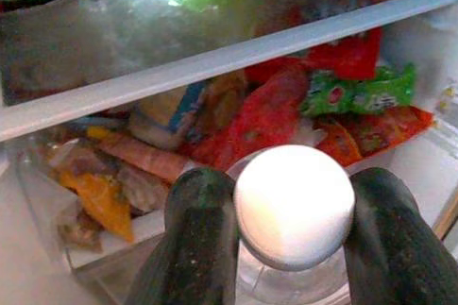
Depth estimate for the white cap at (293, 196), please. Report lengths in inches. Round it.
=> 3
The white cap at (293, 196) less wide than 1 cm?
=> Nope.
